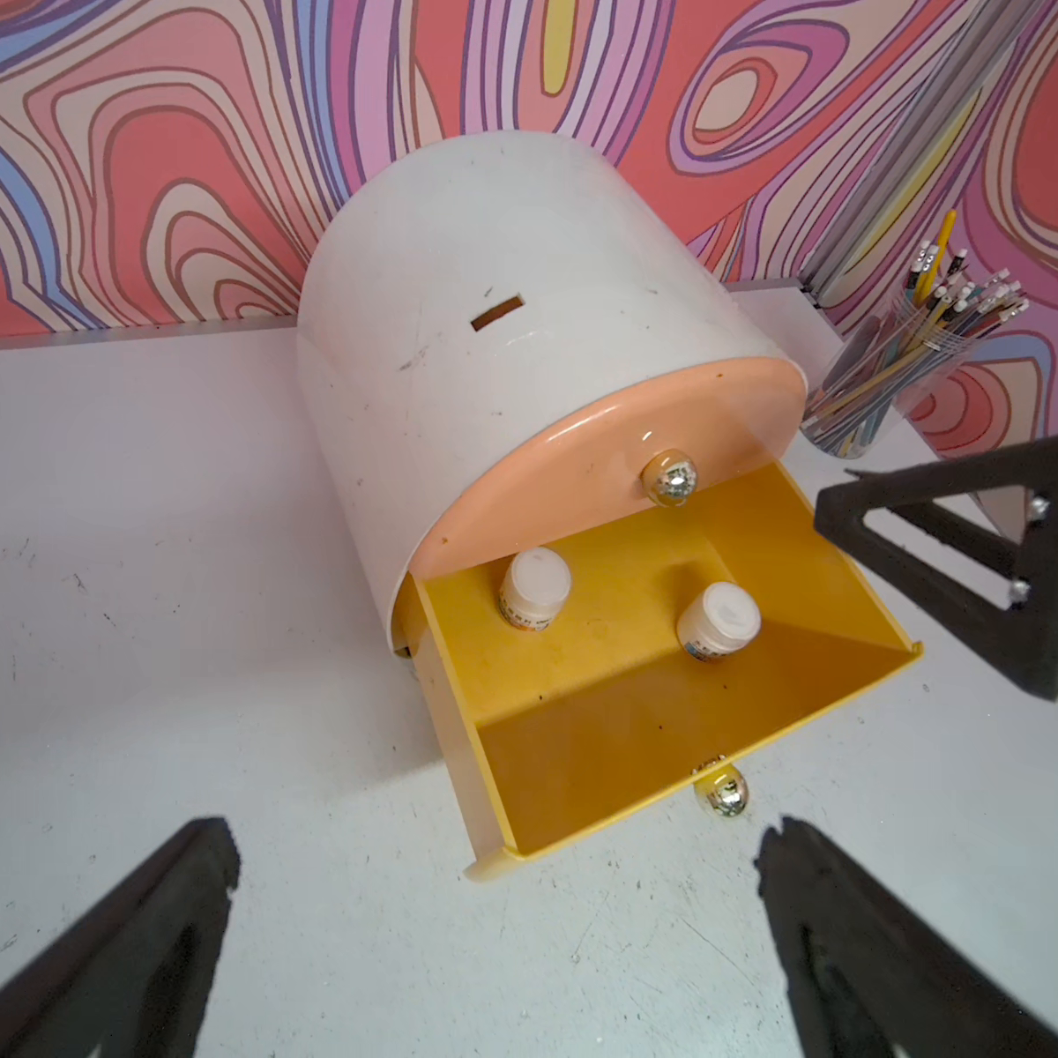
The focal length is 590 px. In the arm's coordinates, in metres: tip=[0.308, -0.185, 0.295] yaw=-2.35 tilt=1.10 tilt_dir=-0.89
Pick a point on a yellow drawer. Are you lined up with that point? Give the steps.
Yellow drawer: at (581, 718)
Spot straight below the gripper: (383, 938)
Error right in the image ≈ 0.084 m
Error up in the image ≈ 0.084 m
Image right, in the arm's axes = (cos(yaw), sin(yaw)) = (cos(-2.35), sin(-2.35)) = (-0.703, -0.711)
Image up, in the arm's axes = (-sin(yaw), cos(yaw)) = (0.711, -0.703)
Move = error right × image right + error up × image up = 0.084 × (-0.703, -0.711) + 0.084 × (0.711, -0.703) = (0.001, -0.119) m
Target = tip + move = (0.308, -0.185) + (0.001, -0.119) = (0.309, -0.304) m
Distance to move = √(0.001² + (-0.119)²) = 0.119 m
Lined up (within 0.02 m)? 0.119 ≥ 0.02, so no
